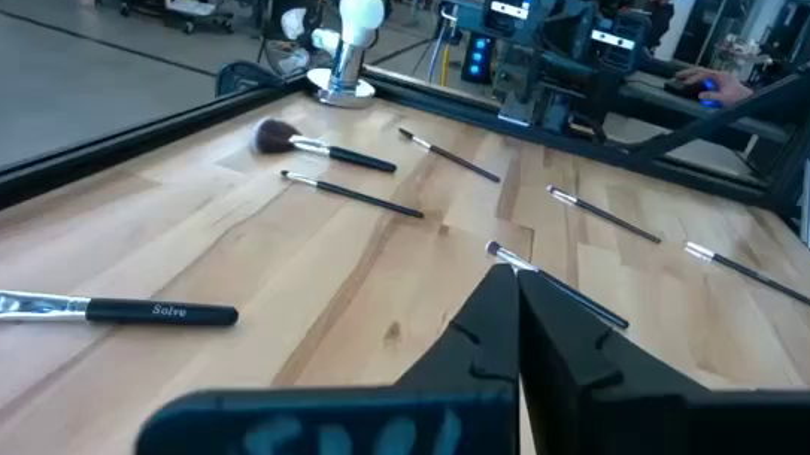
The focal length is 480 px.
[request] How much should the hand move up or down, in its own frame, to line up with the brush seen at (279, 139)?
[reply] down by 26 mm
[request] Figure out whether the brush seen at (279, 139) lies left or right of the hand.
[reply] left
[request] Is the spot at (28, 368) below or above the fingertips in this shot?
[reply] below
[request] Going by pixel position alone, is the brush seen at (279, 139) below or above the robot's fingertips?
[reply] above
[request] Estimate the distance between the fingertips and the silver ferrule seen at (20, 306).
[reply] 244 mm
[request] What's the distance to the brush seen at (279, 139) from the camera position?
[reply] 379 mm
